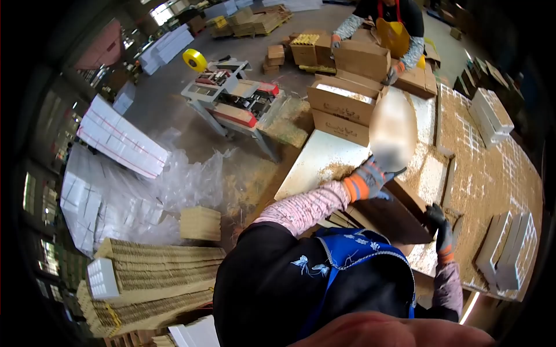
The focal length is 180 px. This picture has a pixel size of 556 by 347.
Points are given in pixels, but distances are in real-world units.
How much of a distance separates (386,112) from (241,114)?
918mm

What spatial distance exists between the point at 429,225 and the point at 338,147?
0.582 metres

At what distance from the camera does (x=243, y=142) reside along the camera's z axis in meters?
1.919

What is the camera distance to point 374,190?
16.18 inches

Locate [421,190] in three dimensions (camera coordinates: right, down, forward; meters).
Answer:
(0.656, 0.093, 0.674)

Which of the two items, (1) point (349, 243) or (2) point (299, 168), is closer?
(1) point (349, 243)

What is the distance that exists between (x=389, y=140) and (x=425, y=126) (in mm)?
279

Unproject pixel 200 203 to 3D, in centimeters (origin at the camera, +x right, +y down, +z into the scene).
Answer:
(-88.7, 33.1, 168.5)

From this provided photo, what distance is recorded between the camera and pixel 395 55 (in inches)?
31.78

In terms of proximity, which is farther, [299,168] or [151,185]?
[151,185]

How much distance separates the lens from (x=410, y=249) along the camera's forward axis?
1.636 feet

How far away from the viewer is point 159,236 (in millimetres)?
1357

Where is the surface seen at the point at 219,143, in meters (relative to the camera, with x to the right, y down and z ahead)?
(-0.768, -0.327, 1.950)

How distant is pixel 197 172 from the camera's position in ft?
5.956

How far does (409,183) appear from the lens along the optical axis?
688 millimetres

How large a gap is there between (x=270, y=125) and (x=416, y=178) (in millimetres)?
901

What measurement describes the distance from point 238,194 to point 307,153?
1.017 m

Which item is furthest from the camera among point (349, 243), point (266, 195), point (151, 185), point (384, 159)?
point (151, 185)

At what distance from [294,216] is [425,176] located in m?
0.736

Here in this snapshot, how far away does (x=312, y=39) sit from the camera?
1.714m

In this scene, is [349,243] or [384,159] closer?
[349,243]

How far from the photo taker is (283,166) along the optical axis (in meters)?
1.625

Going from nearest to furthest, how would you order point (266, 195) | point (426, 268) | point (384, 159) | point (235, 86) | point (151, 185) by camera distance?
point (426, 268)
point (384, 159)
point (235, 86)
point (266, 195)
point (151, 185)
